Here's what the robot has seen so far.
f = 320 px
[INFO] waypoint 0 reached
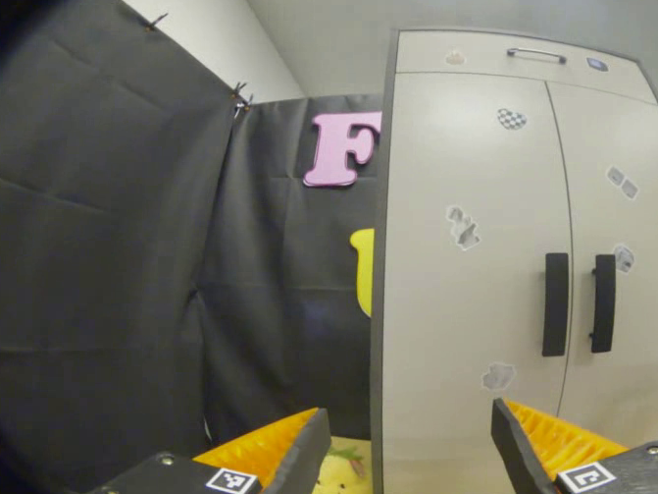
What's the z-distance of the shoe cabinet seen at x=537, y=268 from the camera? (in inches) 7.0
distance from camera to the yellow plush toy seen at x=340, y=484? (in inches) 9.0
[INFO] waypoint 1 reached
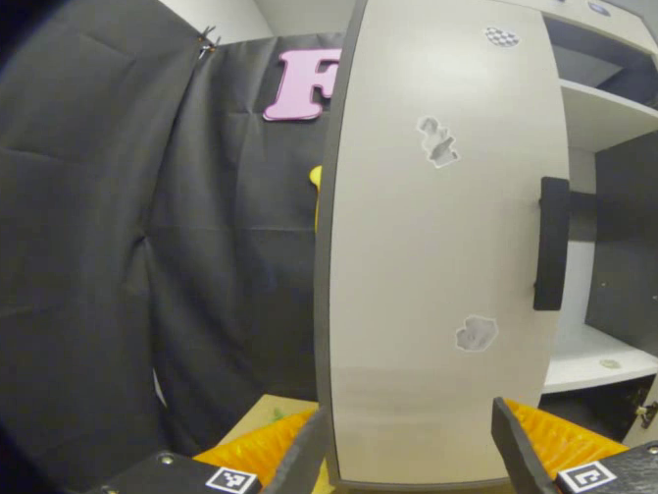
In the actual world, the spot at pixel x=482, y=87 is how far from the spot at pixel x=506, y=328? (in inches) 6.4
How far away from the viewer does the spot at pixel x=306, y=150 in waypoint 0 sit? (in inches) 21.7
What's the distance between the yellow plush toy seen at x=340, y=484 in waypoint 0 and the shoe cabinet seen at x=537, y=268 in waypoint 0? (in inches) 11.6
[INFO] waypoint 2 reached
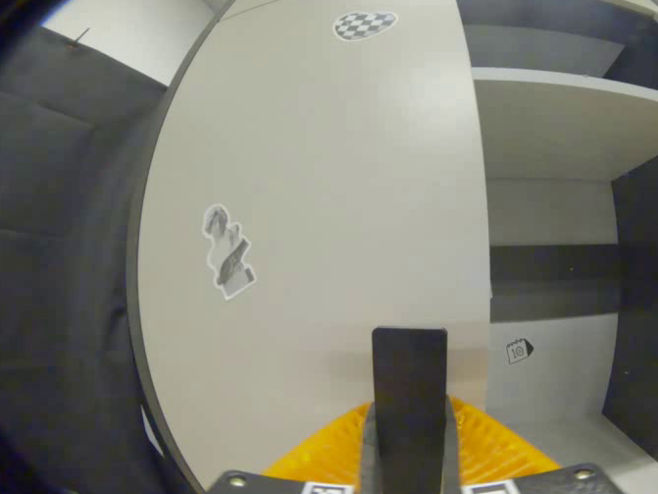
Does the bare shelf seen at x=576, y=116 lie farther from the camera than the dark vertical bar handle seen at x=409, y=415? yes
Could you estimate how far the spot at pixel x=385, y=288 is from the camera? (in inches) 3.1
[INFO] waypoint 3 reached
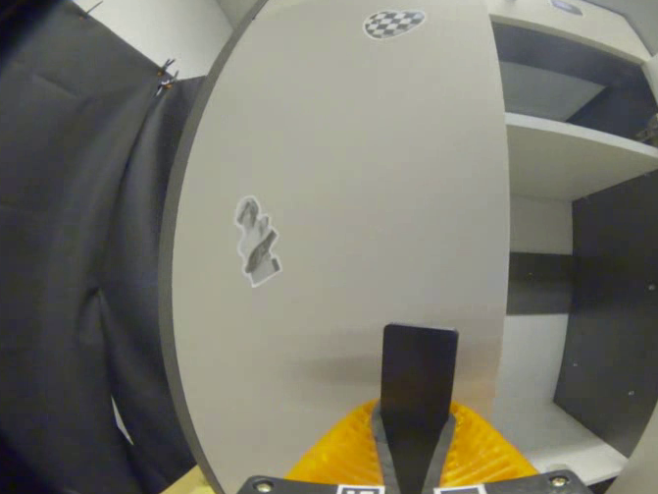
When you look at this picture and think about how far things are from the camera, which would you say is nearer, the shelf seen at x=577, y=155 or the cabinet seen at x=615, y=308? shelf
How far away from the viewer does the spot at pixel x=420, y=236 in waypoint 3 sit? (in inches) 4.3
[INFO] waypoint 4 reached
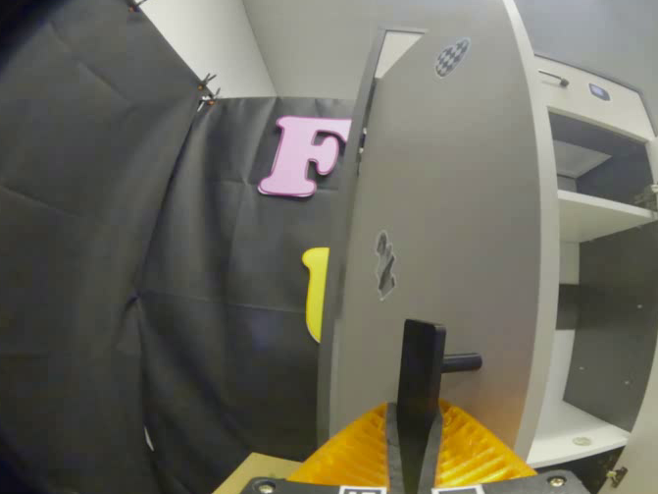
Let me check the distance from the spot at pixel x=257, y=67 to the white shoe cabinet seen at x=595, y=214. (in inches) 57.0
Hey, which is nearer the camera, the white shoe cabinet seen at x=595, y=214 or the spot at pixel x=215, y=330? white shoe cabinet seen at x=595, y=214
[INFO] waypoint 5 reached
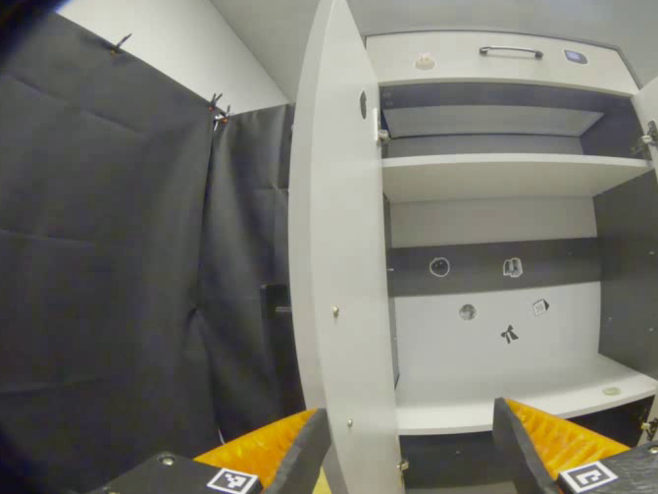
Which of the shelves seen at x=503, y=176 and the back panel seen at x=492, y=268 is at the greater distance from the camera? back panel
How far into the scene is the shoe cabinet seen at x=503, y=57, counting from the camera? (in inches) 7.8
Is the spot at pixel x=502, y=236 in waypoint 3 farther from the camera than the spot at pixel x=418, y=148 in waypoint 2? yes
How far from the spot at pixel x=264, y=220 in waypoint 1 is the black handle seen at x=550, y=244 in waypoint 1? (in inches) 14.7
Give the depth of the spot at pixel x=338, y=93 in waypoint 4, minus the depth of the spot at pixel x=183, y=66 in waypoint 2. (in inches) 51.6
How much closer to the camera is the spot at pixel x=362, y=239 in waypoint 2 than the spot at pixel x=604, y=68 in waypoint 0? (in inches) 3.6
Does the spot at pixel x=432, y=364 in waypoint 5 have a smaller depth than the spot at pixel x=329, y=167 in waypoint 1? no
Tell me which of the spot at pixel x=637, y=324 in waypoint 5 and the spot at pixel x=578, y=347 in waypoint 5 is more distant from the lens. spot at pixel x=578, y=347 in waypoint 5
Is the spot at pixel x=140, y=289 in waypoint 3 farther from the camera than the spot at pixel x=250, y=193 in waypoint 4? no
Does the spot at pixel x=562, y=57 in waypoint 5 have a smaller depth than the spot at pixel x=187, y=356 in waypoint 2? no
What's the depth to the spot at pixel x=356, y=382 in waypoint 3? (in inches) 4.3
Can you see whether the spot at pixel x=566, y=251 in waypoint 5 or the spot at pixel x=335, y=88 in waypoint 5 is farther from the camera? spot at pixel x=566, y=251 in waypoint 5
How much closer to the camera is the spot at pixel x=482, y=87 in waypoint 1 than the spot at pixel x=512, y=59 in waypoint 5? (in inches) 1.9
